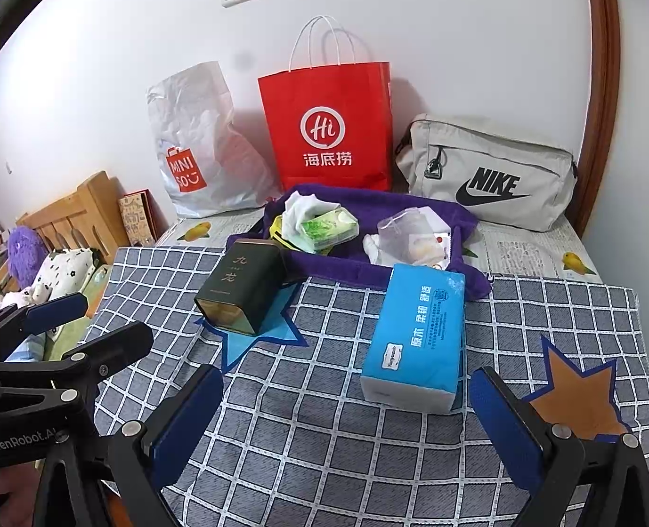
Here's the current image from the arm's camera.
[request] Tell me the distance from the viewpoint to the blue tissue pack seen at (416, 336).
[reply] Somewhere near 25.6 cm.
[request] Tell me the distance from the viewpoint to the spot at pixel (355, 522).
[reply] That's 17.4 cm.
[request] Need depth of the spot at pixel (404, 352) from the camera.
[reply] 24.6 cm, roughly.
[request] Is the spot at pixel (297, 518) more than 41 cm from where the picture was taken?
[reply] Nope.
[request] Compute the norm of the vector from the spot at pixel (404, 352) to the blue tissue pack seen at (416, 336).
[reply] roughly 2.1 cm
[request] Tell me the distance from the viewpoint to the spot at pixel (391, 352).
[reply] 24.9 cm from the camera.
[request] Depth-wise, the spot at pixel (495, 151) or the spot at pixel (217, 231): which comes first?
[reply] The spot at pixel (495, 151) is in front.
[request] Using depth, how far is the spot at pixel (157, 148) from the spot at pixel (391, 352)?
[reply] approx 59.0 cm
